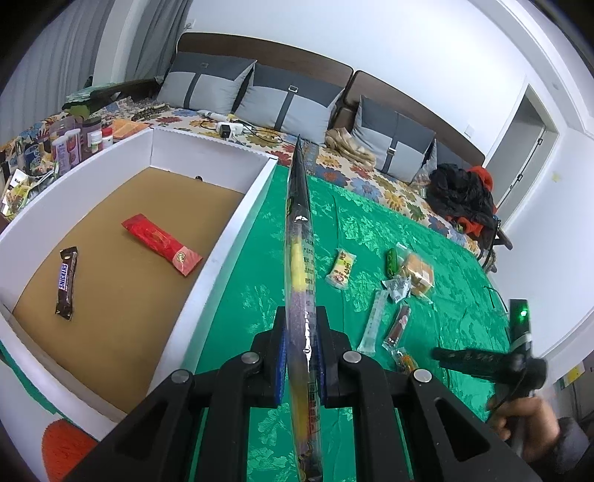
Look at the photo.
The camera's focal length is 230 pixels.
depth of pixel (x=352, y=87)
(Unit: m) 1.182 meters.
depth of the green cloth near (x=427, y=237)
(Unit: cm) 69.7 centimeters.
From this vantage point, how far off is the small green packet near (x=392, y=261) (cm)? 47.1 centimeters.
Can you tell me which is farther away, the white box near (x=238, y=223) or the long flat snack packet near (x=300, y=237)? The white box.
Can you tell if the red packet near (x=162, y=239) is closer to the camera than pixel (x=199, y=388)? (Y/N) N.
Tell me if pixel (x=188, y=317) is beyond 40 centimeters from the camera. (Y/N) N.
